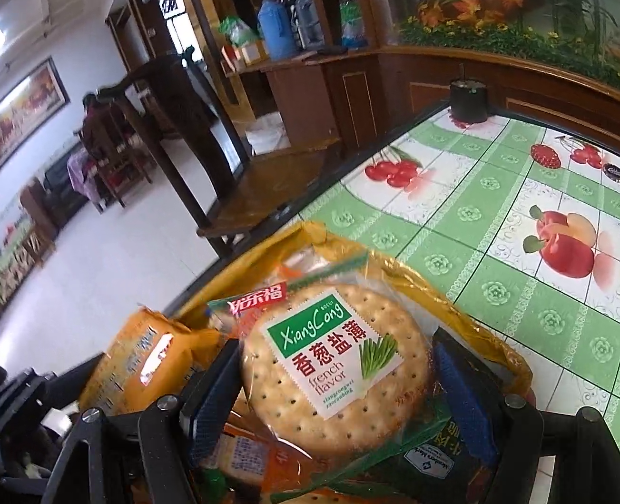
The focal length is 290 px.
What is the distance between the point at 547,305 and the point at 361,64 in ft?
4.06

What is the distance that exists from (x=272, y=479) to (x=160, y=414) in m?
0.08

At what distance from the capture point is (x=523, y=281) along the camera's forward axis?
0.576 feet

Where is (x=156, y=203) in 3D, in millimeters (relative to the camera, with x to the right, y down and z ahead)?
(-1332, -421, 2270)

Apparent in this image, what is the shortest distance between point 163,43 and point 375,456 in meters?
3.77

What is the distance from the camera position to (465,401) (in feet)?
0.24

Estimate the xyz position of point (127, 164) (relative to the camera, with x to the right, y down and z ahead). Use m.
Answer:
(-1.947, -0.927, 2.574)

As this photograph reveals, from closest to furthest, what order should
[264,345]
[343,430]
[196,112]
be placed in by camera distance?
[343,430] < [264,345] < [196,112]

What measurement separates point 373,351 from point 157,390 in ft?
0.32

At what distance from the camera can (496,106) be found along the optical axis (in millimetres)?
354

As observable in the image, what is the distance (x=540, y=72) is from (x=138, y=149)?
10.680 feet

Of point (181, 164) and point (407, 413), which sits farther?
point (181, 164)

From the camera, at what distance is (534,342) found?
0.14 m

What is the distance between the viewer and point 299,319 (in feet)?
0.38

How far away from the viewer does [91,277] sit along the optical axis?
1887 millimetres

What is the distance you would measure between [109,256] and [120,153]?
1083mm

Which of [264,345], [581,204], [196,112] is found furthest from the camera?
[196,112]

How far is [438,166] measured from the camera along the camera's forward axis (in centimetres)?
29.5

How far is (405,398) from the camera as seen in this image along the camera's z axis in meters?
0.09

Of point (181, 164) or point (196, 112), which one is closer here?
point (196, 112)

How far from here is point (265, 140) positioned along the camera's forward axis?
1.62 metres

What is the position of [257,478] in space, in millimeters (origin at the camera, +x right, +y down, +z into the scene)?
(-28, 107, 108)

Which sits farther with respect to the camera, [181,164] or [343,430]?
[181,164]
